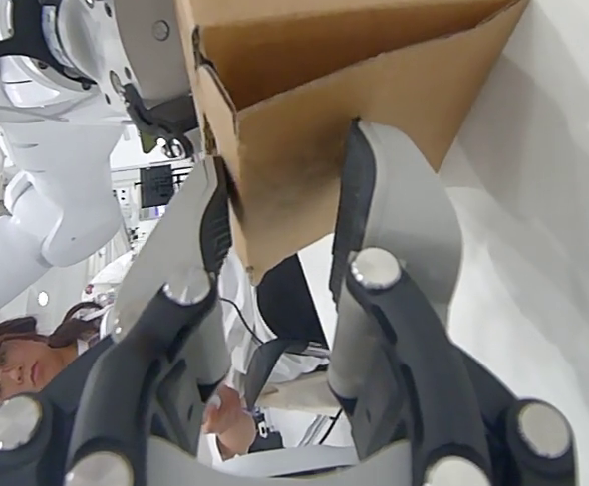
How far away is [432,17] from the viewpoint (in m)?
0.10

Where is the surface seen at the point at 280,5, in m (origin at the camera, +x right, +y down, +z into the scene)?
(-0.003, -0.052, 0.097)

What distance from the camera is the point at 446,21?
0.11 m

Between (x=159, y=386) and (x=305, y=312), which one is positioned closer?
(x=159, y=386)

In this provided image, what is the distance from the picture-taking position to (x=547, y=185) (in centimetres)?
11.9

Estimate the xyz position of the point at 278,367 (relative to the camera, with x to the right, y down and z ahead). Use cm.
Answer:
(-3.3, 23.3, 96.1)

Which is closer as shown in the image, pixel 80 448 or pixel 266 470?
pixel 80 448

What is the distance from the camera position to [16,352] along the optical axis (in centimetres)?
99.6

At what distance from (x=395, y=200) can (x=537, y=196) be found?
54 millimetres

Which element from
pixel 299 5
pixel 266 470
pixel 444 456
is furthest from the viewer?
pixel 266 470

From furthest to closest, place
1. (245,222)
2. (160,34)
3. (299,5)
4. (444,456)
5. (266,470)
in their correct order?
(266,470) → (160,34) → (245,222) → (299,5) → (444,456)

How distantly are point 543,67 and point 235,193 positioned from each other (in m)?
0.08

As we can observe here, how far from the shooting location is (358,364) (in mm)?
89

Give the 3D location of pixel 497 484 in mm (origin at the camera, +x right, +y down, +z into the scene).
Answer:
(29, 34, 71)

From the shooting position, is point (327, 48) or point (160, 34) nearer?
point (327, 48)

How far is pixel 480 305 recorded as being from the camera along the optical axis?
168mm

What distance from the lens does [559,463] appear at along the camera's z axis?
0.07m

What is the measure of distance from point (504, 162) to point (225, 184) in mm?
80

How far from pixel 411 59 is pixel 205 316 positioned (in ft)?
0.24

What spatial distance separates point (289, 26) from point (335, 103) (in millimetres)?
20

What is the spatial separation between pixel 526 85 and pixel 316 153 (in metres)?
0.06

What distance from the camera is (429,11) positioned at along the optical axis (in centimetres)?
10.2

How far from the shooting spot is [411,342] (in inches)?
3.04
